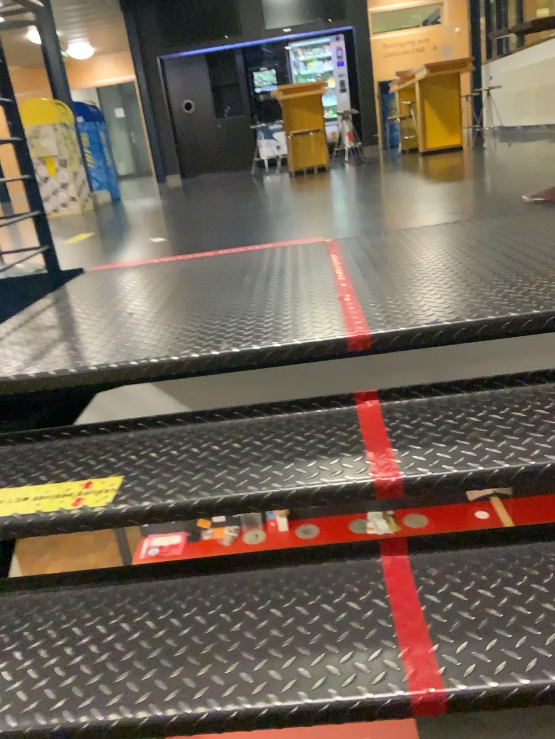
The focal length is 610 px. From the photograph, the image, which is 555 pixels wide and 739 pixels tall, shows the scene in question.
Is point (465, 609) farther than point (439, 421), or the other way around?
point (439, 421)

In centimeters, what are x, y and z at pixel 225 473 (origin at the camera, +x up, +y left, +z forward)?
(-21, 10, 117)

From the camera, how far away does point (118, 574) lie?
1.17m

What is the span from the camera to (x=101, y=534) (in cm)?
116

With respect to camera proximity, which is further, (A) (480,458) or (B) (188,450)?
(B) (188,450)

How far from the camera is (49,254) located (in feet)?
8.43

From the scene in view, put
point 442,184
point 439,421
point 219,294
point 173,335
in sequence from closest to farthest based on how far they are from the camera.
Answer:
point 439,421 < point 173,335 < point 219,294 < point 442,184

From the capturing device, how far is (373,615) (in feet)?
3.28

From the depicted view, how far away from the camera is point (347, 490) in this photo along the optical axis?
43.1 inches

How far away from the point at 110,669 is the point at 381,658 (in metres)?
0.43

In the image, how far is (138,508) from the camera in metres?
1.11

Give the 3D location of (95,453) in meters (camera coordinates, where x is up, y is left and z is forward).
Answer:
(-0.20, 0.38, 1.31)

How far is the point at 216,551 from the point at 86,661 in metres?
0.28

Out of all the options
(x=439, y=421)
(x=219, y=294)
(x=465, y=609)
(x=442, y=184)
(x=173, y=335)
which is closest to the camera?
(x=465, y=609)

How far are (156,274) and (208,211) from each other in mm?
1619

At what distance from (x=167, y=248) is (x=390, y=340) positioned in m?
1.59

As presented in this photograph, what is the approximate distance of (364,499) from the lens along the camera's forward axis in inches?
43.3

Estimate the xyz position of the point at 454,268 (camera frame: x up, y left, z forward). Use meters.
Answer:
(0.26, -0.49, 1.71)

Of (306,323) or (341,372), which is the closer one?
(306,323)

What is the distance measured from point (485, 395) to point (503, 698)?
0.64m

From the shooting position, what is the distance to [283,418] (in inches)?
52.8

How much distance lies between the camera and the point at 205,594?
1.10 metres

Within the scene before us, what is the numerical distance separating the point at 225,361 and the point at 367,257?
831 mm
